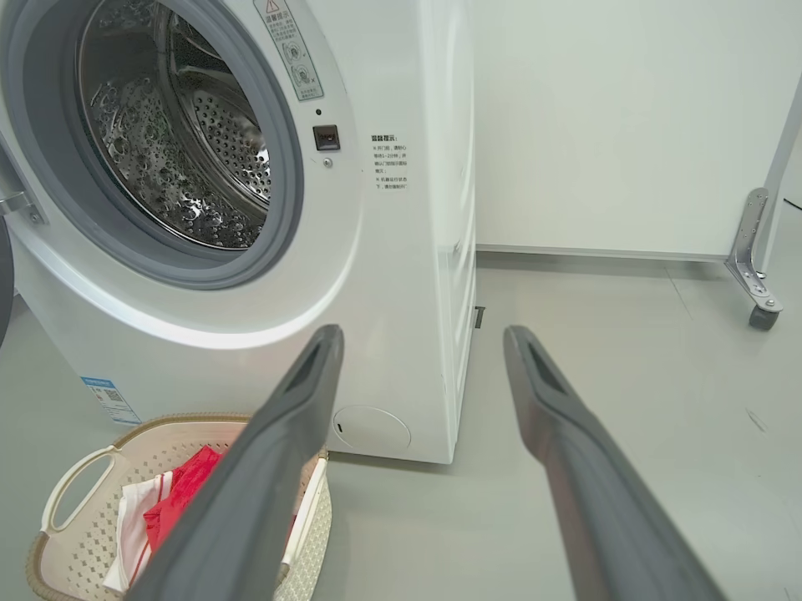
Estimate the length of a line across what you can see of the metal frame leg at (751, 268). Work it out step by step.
Physical size ≈ 24.6 cm
Opposite edges: (744, 208), (758, 328)
Apparent size = √((758 − 744)² + (328 − 208)²) = 121 px
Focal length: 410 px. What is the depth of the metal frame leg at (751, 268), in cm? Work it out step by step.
Distance = focal length × physical size ÷ apparent size = 410 × 24.6 ÷ 121 = 83.4 cm
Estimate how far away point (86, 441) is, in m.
0.704
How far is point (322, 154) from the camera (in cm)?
36.9
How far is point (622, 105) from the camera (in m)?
0.761
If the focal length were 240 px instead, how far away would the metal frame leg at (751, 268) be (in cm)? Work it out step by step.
Distance = focal length × physical size ÷ apparent size = 240 × 24.6 ÷ 121 = 48.8 cm
